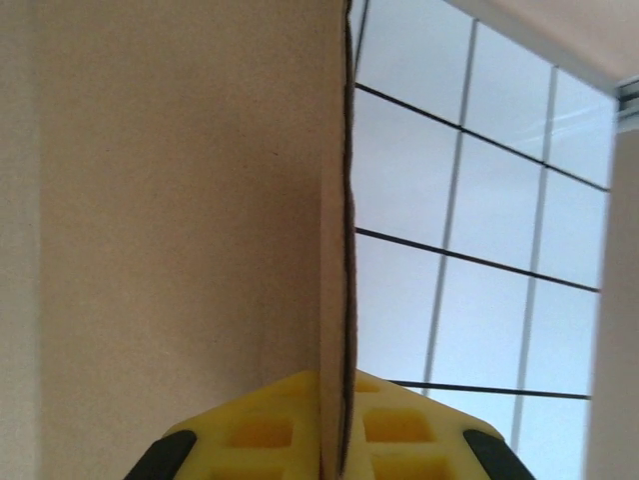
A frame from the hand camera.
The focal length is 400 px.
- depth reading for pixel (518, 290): 33.3 cm.
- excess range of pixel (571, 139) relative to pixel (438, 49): 6.3 cm.
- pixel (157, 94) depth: 20.6 cm.
